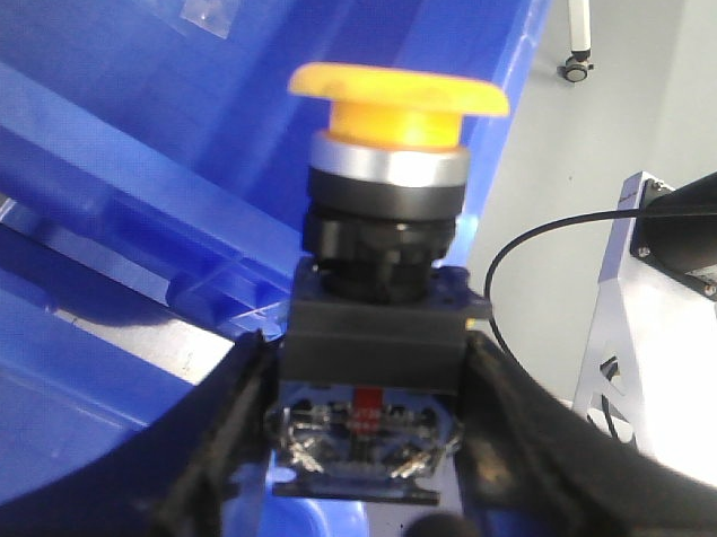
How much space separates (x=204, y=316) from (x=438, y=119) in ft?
0.744

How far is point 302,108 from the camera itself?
0.364 metres

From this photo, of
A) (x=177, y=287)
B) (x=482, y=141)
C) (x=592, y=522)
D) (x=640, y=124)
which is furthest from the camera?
(x=640, y=124)

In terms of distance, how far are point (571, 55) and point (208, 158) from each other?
1.551 metres

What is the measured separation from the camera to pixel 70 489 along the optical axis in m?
0.064

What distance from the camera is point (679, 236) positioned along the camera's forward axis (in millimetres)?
447

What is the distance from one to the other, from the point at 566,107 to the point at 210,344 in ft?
5.097

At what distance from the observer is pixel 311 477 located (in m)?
0.107

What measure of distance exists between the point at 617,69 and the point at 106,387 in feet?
6.237

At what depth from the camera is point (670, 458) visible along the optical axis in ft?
1.661

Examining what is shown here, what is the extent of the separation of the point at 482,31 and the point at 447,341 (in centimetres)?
20.7

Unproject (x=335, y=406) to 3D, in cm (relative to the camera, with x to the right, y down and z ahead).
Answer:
(-0.4, 2.5, 10.3)

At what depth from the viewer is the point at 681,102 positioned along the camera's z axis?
176.5cm

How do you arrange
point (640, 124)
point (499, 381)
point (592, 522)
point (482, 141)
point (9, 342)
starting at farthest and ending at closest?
1. point (640, 124)
2. point (482, 141)
3. point (9, 342)
4. point (499, 381)
5. point (592, 522)

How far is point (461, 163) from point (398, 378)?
0.133ft

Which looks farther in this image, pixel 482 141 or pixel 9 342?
pixel 482 141

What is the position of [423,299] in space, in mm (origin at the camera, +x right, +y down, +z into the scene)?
(12, 6, 105)

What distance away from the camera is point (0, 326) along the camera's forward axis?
0.134 m

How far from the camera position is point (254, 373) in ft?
0.329

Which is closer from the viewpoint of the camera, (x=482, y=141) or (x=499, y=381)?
(x=499, y=381)

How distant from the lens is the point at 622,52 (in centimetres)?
173.3

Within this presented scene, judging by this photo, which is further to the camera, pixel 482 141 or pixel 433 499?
pixel 482 141

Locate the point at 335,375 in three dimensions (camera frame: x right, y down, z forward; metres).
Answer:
(-0.004, 0.019, 0.101)
